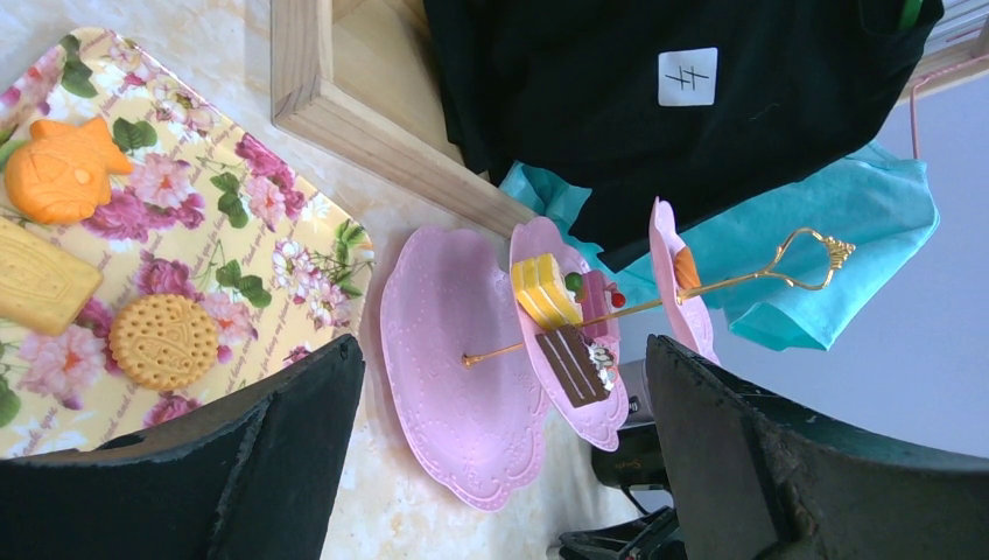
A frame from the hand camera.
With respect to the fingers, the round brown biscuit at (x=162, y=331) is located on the left.
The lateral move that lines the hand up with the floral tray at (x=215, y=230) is 169 millimetres left.
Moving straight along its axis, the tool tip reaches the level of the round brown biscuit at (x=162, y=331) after 55 millimetres.
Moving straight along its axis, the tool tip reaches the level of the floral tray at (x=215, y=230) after 130 millimetres.
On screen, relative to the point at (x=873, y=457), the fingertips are higher.
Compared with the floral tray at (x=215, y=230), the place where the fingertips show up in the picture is lower.
